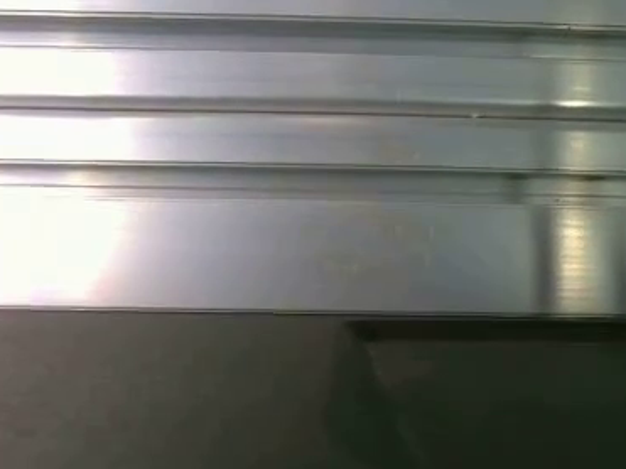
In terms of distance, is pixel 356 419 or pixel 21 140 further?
pixel 21 140

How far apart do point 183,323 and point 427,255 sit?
0.244ft

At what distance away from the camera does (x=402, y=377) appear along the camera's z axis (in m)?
0.156

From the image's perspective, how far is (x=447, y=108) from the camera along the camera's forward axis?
0.193 meters

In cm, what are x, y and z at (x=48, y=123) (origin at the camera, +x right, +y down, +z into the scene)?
(-7.4, -3.1, 19.6)

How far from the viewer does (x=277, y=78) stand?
193 mm

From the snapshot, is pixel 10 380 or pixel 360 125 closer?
pixel 10 380

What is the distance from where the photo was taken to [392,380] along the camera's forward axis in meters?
0.155

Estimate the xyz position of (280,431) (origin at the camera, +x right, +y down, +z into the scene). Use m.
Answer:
(-0.007, 0.042, 0.141)

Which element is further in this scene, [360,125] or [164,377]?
[360,125]

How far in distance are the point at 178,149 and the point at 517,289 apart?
0.108 metres

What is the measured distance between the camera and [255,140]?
0.638 feet

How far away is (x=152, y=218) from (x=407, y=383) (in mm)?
92

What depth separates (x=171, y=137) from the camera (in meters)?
0.195

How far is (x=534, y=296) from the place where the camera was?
0.653 feet

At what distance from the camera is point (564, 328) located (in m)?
0.192

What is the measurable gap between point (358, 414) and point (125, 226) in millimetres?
95

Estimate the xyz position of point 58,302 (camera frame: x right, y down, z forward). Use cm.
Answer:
(-7.4, 2.0, 19.8)

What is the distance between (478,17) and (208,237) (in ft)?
0.324

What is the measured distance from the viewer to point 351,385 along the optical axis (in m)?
0.153

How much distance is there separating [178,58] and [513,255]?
0.112 meters
